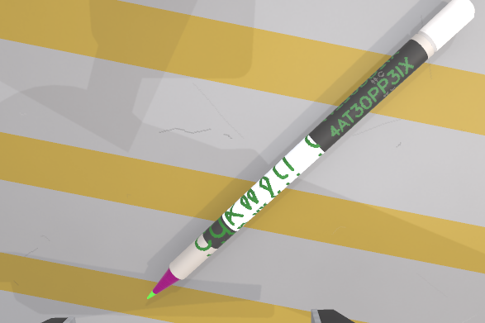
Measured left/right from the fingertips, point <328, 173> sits 4.6 centimetres right.
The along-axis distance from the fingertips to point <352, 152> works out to 1.0 centimetres.
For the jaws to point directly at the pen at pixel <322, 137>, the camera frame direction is up.
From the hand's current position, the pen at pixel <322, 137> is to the right.
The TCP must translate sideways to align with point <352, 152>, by 5.3 centimetres right.
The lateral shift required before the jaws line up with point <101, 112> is 3.1 centimetres left.
